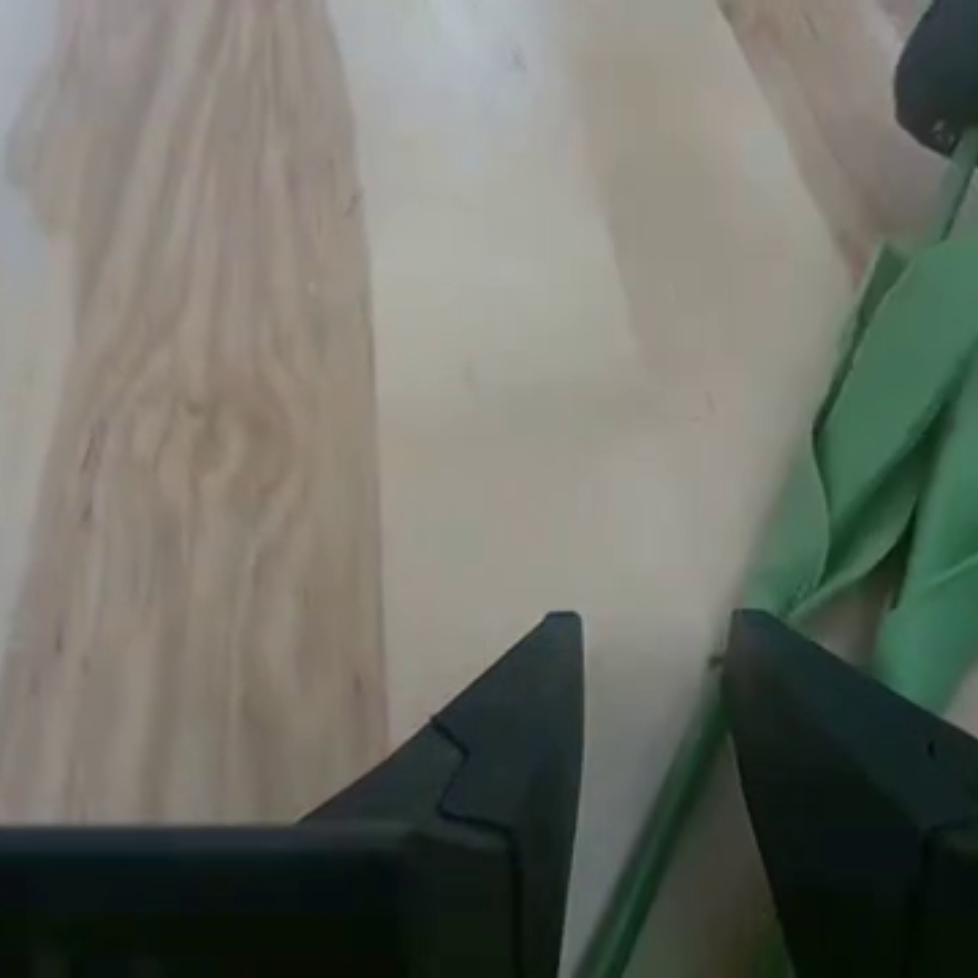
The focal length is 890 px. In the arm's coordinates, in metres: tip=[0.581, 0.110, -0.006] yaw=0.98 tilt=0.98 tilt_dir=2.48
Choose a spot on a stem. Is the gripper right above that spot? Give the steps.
Stem: at (677, 775)
Spot straight below the gripper: (650, 658)
Error right in the picture: about 0.002 m
Error up in the picture: about -0.016 m
Picture right, in the arm's axes = (cos(yaw), sin(yaw)) = (cos(0.98), sin(0.98)) = (0.557, 0.830)
Picture up, in the arm's axes = (-sin(yaw), cos(yaw)) = (-0.830, 0.557)
Move = error right * picture right + error up * picture up = 0.002 * (0.557, 0.830) + (-0.016) * (-0.830, 0.557) = (0.014, -0.007) m
Target = tip + move = (0.581, 0.110) + (0.014, -0.007) = (0.595, 0.103) m
Length of the move = sqrt(0.014^2 + (-0.007)^2) = 0.016 m
Lined up (within 0.02 m)? 0.016 < 0.02, so yes
